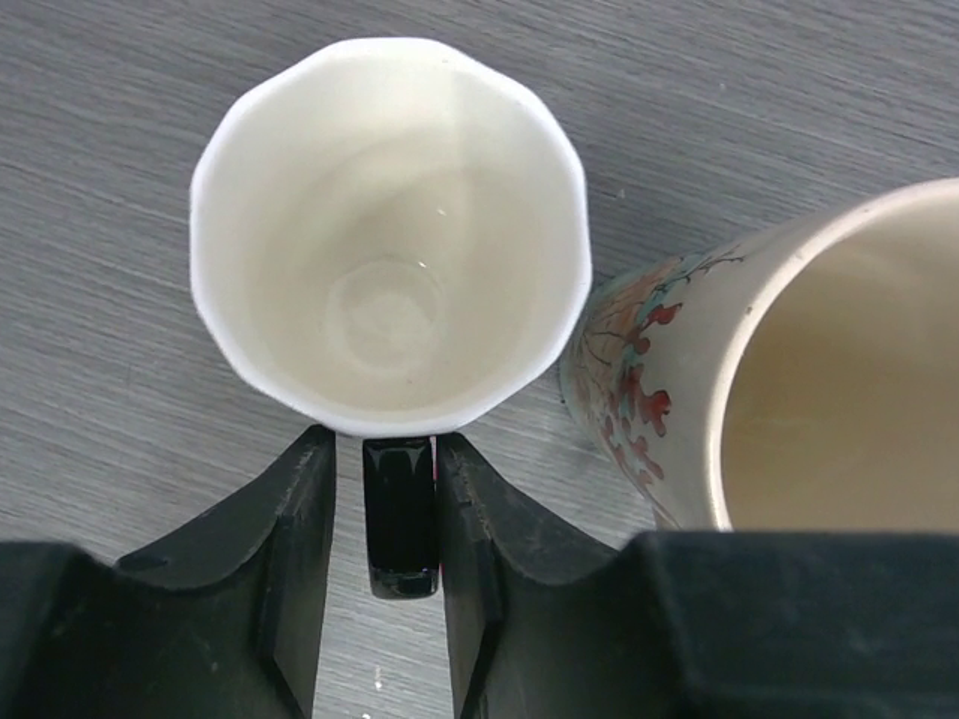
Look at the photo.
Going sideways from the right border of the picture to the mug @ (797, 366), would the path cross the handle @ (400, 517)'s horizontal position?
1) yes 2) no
2)
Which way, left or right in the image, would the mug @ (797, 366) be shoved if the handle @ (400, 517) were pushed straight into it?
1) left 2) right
2)
